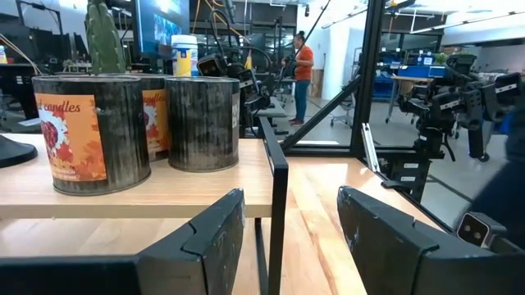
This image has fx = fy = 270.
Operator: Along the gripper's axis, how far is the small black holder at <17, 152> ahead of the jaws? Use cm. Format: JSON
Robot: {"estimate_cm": 14.9}
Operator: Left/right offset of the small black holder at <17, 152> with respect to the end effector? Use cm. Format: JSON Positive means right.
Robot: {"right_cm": -25.8}
